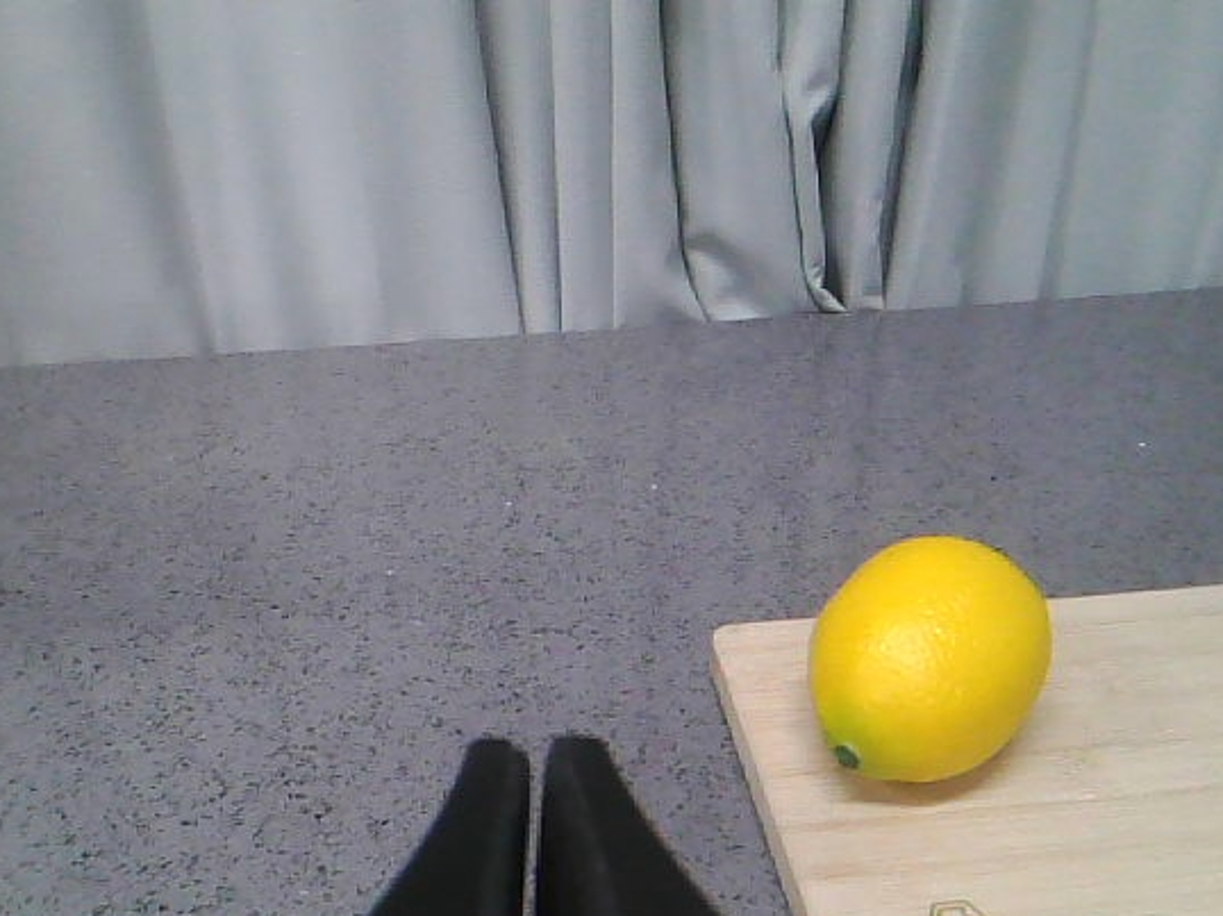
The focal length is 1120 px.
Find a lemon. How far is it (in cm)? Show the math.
Location: (933, 642)
Endpoints: (930, 537), (930, 780)
Size in the image = 780 - 537 = 243 px
Real size: about 7.4 cm
Distance = focal length * real size / size in the image = 1120 * 7.4 / 243 = 34.1 cm
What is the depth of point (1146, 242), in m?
0.73
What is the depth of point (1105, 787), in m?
0.35
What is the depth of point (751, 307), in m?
0.72
